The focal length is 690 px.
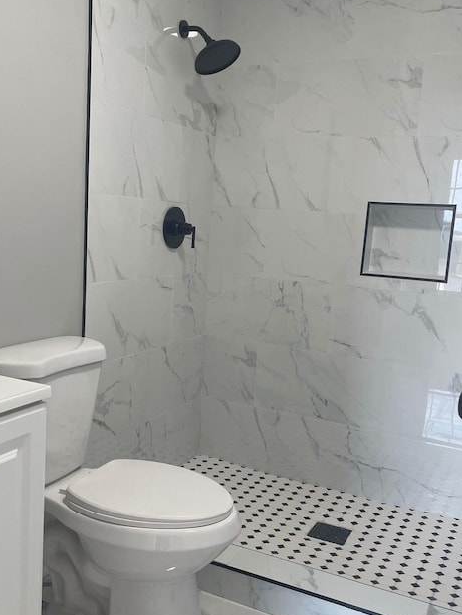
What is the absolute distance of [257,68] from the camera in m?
2.91

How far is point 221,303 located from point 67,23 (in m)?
1.38

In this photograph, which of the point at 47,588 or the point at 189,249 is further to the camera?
the point at 189,249

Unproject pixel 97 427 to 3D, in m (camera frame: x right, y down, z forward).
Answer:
(-0.47, 0.42, 2.40)

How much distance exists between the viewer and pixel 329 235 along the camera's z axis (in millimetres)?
2834

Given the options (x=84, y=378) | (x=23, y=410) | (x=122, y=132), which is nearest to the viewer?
(x=23, y=410)

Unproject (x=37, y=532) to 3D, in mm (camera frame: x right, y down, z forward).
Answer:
(-430, 500, 1501)

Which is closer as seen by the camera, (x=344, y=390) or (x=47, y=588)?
(x=47, y=588)

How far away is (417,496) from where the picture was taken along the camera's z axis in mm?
2770

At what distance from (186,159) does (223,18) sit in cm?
66

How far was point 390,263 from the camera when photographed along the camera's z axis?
278cm

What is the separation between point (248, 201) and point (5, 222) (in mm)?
1296

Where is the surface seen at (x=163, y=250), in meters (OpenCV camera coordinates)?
(-0.26, -0.22, 2.71)

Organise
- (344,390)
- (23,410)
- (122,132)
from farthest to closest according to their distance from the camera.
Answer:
(344,390)
(122,132)
(23,410)

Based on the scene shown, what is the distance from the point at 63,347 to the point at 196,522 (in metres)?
0.63

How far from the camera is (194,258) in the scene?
9.72ft

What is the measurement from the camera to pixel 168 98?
264 centimetres

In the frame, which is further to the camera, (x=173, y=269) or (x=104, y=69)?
(x=173, y=269)

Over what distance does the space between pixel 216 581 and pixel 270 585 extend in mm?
192

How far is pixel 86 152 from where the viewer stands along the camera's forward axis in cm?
221

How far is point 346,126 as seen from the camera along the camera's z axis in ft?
9.08

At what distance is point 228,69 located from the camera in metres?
2.95

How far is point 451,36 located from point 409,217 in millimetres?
665
